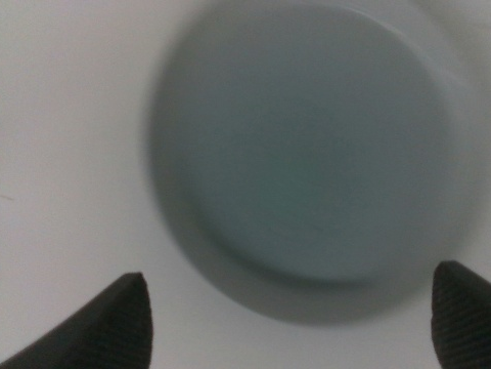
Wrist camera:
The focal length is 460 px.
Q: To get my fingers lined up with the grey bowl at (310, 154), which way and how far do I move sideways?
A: Right by 1.3cm.
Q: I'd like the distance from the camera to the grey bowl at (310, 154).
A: 26.2cm.
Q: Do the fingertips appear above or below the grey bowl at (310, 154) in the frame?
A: Below.
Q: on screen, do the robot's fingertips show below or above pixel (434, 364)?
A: Above.
